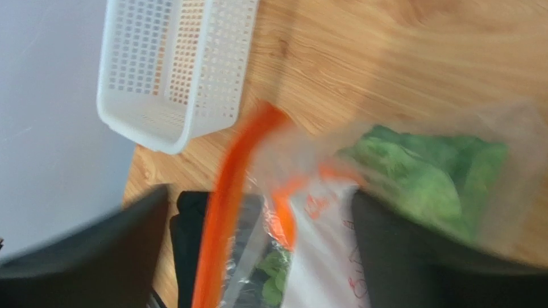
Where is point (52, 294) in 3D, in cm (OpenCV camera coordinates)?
(-4.0, 2.5, 6.4)

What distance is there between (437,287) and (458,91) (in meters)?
0.280

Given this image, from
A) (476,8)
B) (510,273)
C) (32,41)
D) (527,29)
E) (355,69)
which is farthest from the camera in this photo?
(32,41)

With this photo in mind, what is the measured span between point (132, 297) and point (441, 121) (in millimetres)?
296

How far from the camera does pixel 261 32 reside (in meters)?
0.472

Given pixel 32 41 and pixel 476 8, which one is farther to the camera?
pixel 32 41

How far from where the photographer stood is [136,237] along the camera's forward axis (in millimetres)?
106

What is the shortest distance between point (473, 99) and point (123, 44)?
49.4 cm

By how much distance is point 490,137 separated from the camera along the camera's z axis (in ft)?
0.977

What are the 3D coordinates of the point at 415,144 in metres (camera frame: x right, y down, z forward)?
(0.122, -0.008, 0.322)

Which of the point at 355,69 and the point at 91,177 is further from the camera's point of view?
the point at 91,177

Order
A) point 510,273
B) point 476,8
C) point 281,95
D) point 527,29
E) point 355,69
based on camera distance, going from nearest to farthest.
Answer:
point 510,273, point 527,29, point 476,8, point 355,69, point 281,95

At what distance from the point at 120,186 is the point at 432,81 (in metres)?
0.650

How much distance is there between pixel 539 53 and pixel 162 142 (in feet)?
1.223

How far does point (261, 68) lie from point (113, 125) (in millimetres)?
236

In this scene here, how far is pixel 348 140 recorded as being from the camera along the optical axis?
378mm

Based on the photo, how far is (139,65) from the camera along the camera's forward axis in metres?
0.586

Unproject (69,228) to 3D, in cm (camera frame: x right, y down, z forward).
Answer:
(-42.7, 15.4, 74.4)

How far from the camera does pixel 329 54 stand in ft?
1.314

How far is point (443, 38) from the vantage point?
0.321m

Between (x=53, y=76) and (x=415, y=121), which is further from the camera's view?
(x=53, y=76)

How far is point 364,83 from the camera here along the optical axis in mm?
373

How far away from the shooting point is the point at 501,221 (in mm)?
292
